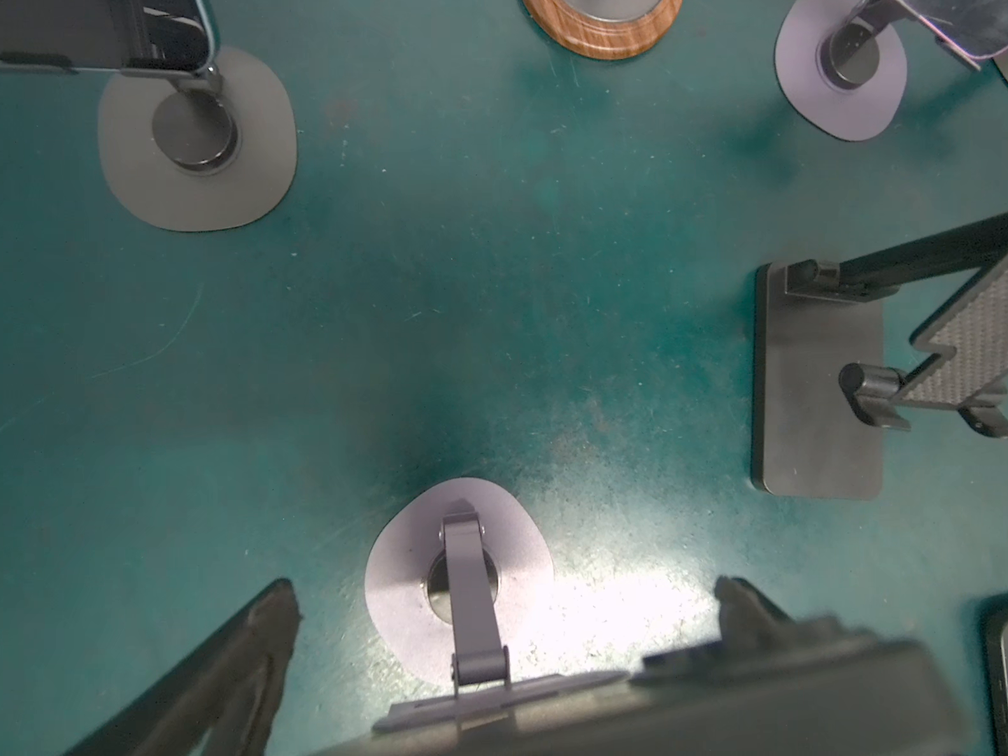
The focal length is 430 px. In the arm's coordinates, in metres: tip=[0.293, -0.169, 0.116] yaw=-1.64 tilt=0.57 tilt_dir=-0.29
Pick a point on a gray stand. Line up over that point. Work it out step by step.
Gray stand: at (200, 144)
Where the gripper would land: (469, 507)
Offset right in the image ≈ -0.120 m
Offset up in the image ≈ 0.154 m
Image right, in the arm's axes = (cos(yaw), sin(yaw)) = (cos(-1.64), sin(-1.64)) = (-0.069, -0.998)
Image up, in the arm's axes = (-sin(yaw), cos(yaw)) = (0.998, -0.069)
Move = offset right · image right + offset up · image up = -0.120 · (-0.069, -0.998) + 0.154 · (0.998, -0.069) = (0.162, 0.109) m
Target = tip + move = (0.293, -0.169) + (0.162, 0.109) = (0.455, -0.060) m
Length of the move = √(0.162² + 0.109²) = 0.195 m
Lined up to begin with (within 0.02 m)? 0.195 ≥ 0.02, so no
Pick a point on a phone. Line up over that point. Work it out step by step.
Phone: at (64, 32)
Where the gripper would land: (469, 507)
Offset right in the image ≈ -0.128 m
Offset up in the image ≈ 0.150 m
Image right, in the arm's axes = (cos(yaw), sin(yaw)) = (cos(-1.64), sin(-1.64)) = (-0.069, -0.998)
Image up, in the arm's axes = (-sin(yaw), cos(yaw)) = (0.998, -0.069)
Move = offset right · image right + offset up · image up = -0.128 · (-0.069, -0.998) + 0.150 · (0.998, -0.069) = (0.159, 0.117) m
Target = tip + move = (0.293, -0.169) + (0.159, 0.117) = (0.452, -0.052) m
Length of the move = √(0.159² + 0.117²) = 0.197 m
Lined up to begin with (within 0.02 m)? 0.197 ≥ 0.02, so no
